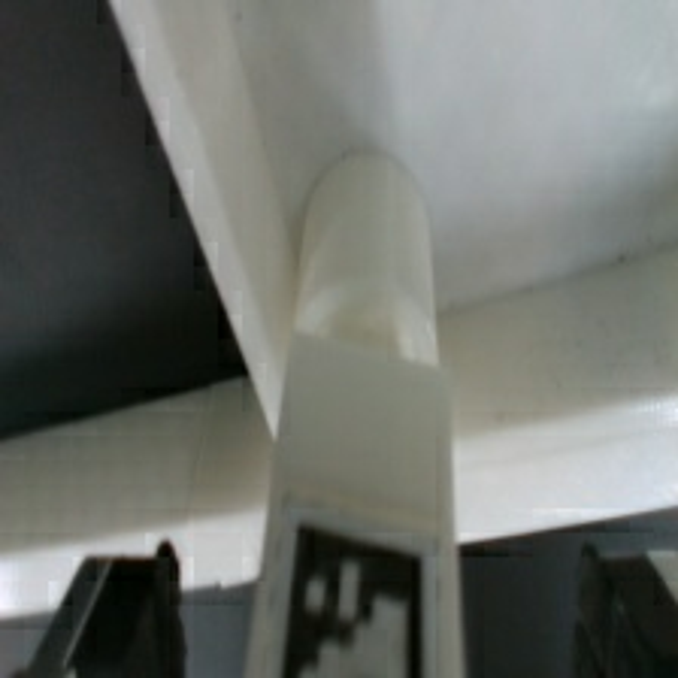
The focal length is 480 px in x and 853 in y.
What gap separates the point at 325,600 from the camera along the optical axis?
72mm

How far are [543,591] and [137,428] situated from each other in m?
0.163

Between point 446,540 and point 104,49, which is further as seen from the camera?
point 104,49

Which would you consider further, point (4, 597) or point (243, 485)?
point (4, 597)

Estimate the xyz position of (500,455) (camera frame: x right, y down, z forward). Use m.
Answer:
(0.039, 0.017, 0.118)

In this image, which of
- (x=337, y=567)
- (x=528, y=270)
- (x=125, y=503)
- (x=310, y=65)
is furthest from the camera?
(x=125, y=503)

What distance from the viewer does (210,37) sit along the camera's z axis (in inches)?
3.57

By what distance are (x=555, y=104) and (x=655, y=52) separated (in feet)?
0.066

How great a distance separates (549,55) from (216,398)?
4.37 inches

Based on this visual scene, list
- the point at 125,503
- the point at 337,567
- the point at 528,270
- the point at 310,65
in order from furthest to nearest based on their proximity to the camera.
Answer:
the point at 125,503 → the point at 528,270 → the point at 310,65 → the point at 337,567

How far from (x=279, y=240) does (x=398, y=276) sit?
32 millimetres

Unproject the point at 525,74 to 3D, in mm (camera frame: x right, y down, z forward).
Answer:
(39, -32, 104)

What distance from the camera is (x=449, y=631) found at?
7.2 centimetres

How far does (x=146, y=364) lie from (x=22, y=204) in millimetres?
43

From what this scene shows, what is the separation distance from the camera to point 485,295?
13.1 cm

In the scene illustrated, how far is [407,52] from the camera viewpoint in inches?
4.06

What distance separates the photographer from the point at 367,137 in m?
0.112

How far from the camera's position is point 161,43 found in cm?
7.5

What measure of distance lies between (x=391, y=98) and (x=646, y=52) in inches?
2.11

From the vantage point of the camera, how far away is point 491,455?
0.118 m

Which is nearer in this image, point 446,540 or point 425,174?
point 446,540

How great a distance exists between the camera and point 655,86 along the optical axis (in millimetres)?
104

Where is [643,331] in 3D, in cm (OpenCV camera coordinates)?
(7.1, 0.0, 11.4)
